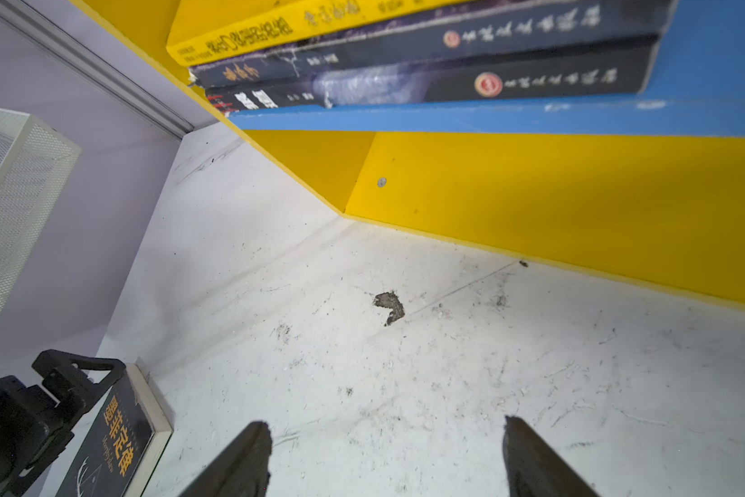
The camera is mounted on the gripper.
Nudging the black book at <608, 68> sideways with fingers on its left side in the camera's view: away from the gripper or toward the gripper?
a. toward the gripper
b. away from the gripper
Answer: b.
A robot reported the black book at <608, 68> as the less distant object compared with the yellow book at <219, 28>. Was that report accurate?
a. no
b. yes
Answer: b.
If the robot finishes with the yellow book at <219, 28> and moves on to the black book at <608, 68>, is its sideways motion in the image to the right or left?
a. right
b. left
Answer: a.
